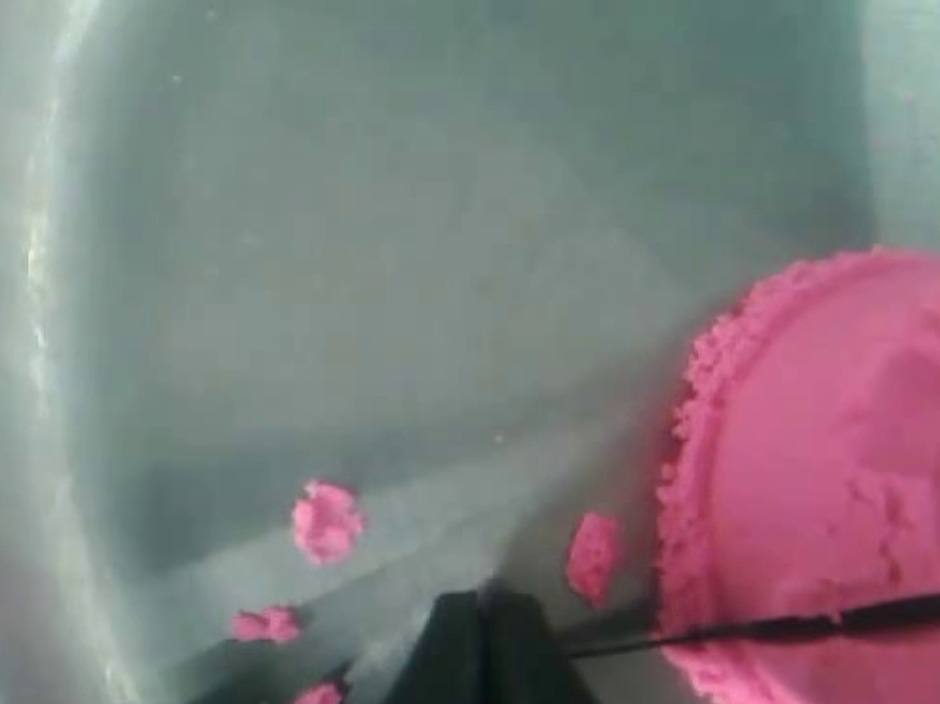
how long is the pink dough at [594, 556] actually, not in the image
Use centimeters. Digits only.
1.0
